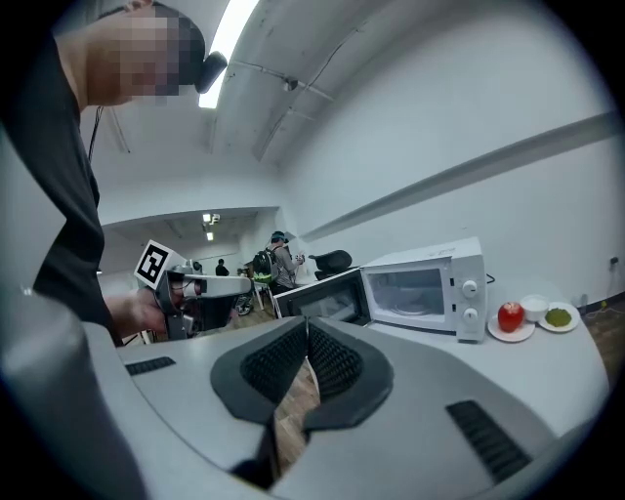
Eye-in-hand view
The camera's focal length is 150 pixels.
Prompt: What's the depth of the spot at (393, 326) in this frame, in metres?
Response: 0.494 metres.

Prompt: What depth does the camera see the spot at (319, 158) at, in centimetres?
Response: 197.7 centimetres.

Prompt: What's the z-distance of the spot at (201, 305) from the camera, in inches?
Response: 7.6 inches.

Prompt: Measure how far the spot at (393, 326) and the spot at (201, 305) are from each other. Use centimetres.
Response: 62.0 centimetres.

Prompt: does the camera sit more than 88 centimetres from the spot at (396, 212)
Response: Yes.

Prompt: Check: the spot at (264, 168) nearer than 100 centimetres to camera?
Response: No.

